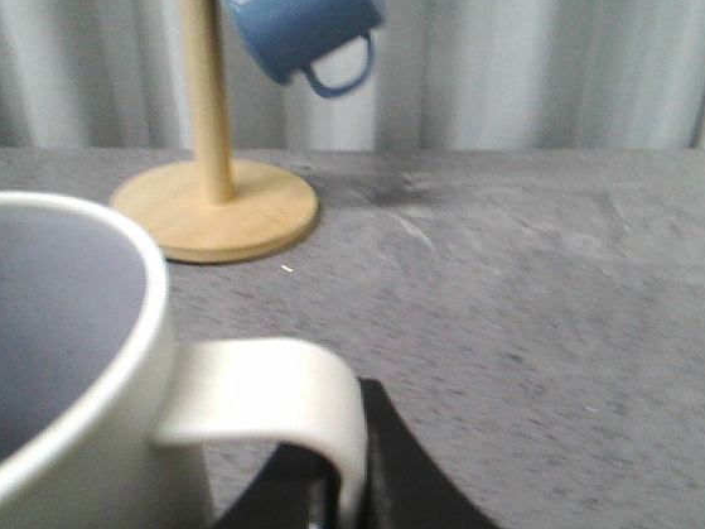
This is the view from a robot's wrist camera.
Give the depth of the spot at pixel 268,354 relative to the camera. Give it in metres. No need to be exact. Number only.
0.09
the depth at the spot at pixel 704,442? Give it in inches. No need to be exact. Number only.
9
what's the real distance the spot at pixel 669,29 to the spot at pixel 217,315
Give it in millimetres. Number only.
426
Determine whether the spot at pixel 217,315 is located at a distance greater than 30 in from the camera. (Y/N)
N
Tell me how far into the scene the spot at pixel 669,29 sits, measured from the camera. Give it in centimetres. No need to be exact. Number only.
50
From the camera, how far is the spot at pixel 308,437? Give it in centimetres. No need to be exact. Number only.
8
